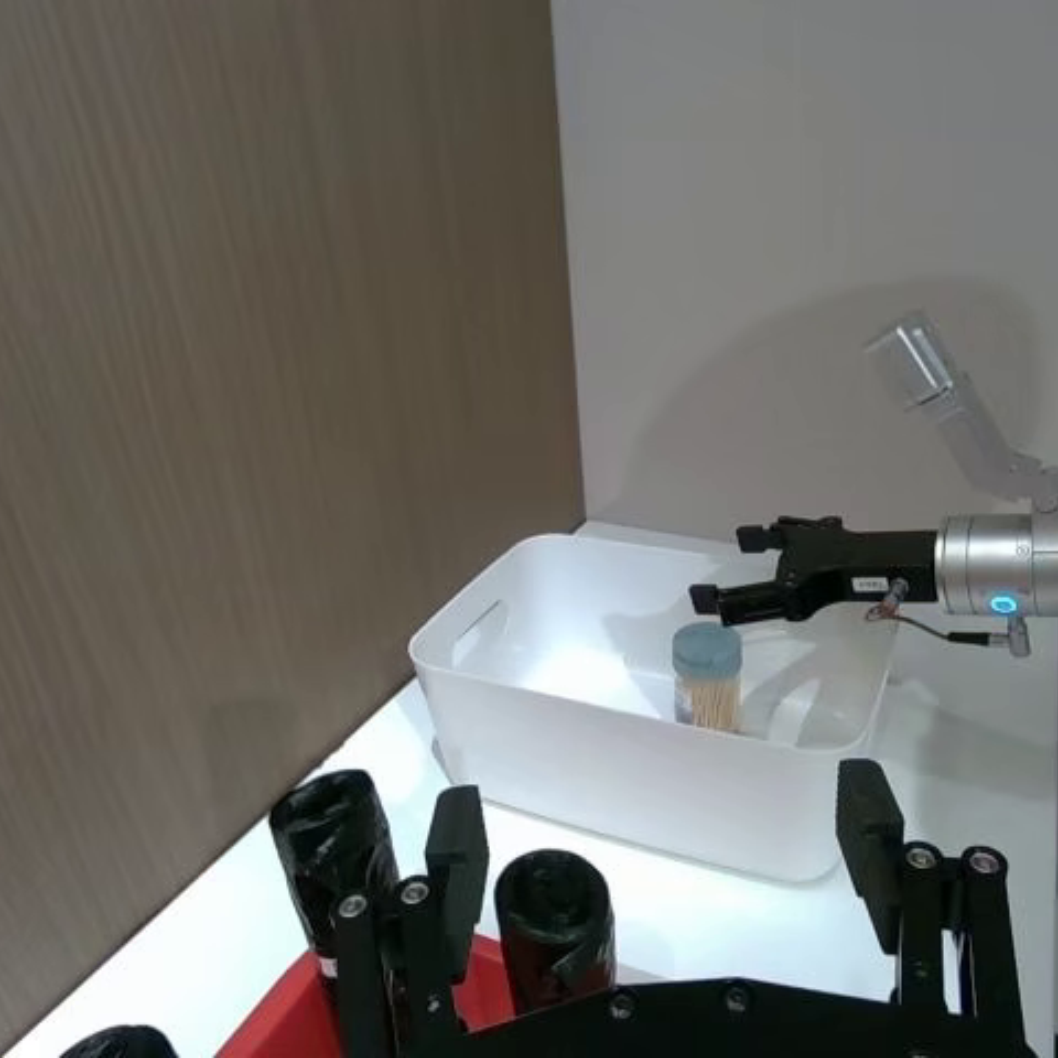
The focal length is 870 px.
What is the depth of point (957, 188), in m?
0.69
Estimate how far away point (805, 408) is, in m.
0.82
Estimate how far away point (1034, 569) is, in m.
0.45
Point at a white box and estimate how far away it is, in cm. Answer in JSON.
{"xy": [545, 662], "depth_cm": 72.4}
